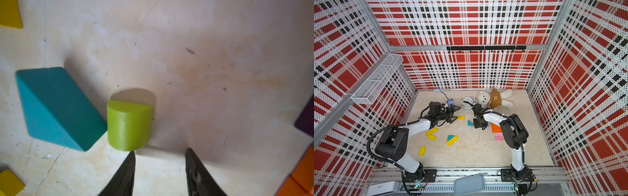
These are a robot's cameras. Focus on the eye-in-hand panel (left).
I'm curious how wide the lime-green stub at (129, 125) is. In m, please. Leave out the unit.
0.033
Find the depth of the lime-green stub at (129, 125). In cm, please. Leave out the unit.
7.7
